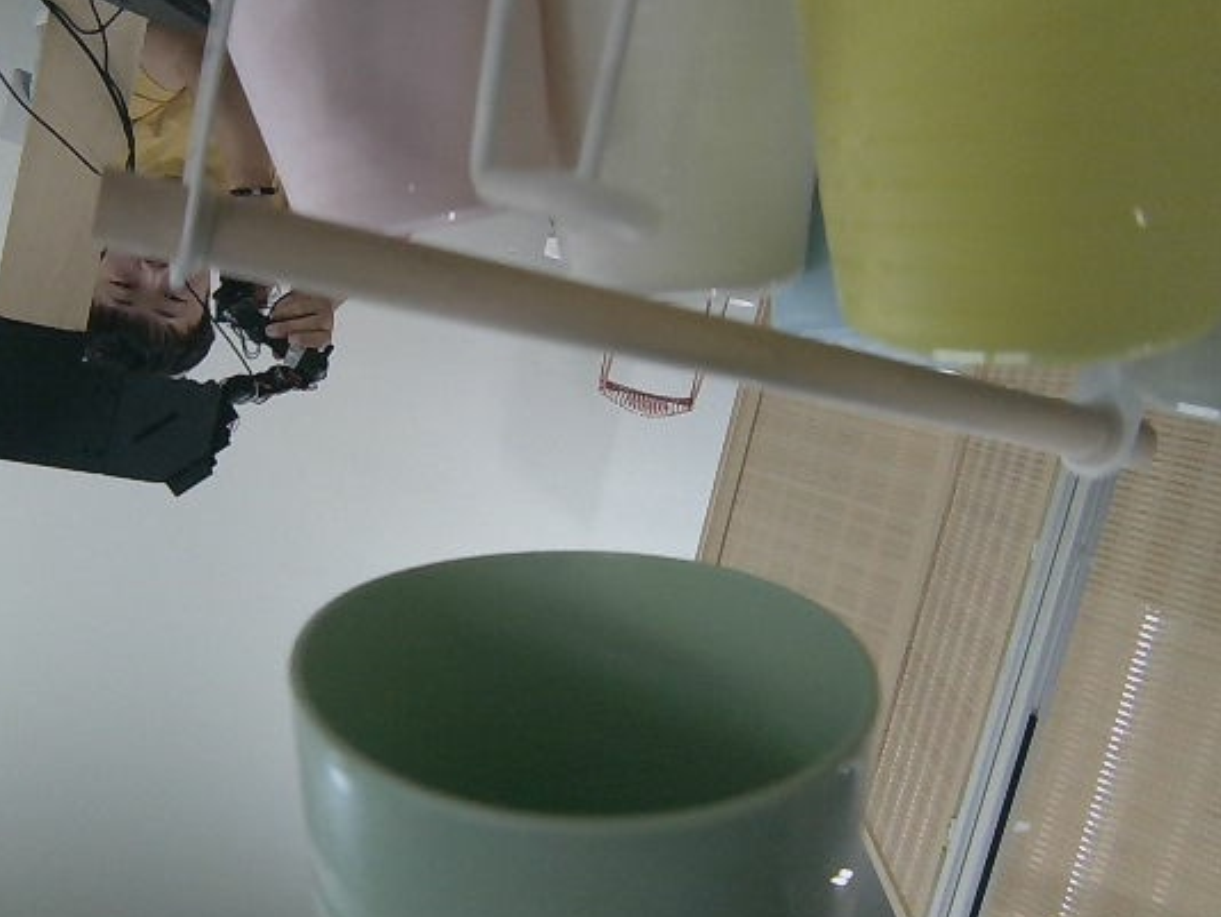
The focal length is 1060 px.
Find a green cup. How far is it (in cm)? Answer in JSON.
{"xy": [584, 762], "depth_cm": 16.7}
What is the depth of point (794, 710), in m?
0.15
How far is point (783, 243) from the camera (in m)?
0.24
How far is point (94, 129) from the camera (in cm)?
111.2
